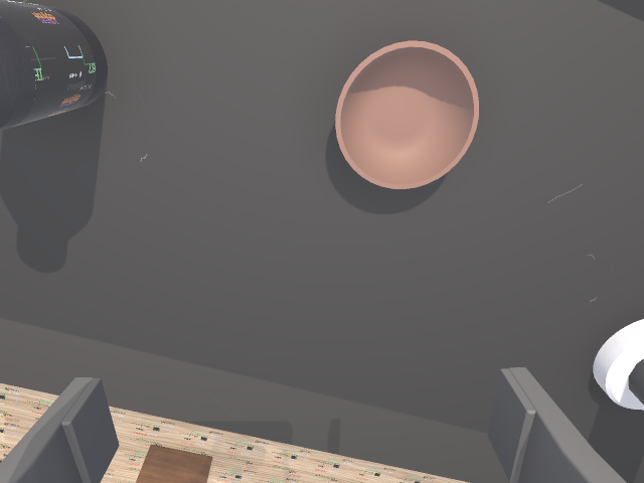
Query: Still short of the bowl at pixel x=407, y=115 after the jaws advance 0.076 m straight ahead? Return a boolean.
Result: true
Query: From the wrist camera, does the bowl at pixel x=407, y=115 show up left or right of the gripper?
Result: right
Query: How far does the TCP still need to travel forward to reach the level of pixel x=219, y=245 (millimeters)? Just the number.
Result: 196
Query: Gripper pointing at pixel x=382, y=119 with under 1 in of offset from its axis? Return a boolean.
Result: false
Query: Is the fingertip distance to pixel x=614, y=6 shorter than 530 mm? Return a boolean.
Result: true
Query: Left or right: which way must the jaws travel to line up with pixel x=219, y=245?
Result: left
